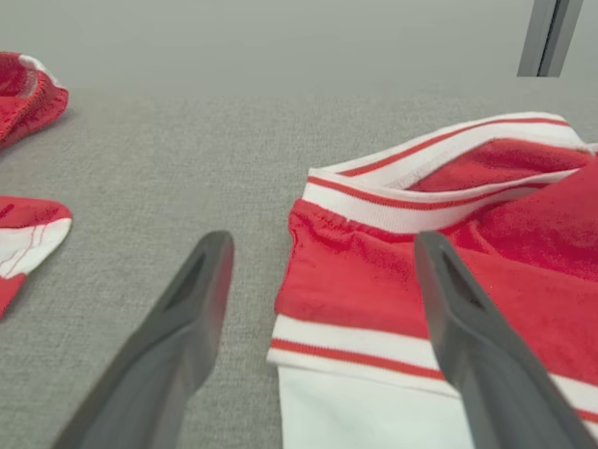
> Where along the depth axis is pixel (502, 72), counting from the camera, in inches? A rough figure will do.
Estimated at 26 inches.
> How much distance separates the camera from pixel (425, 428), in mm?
About 151 millimeters from the camera.
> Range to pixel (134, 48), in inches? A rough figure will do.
27 inches from the camera.
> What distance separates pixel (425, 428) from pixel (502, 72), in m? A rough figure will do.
Approximately 0.63 meters.
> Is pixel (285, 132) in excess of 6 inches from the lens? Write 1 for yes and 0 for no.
1
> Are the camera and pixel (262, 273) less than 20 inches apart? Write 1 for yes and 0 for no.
1
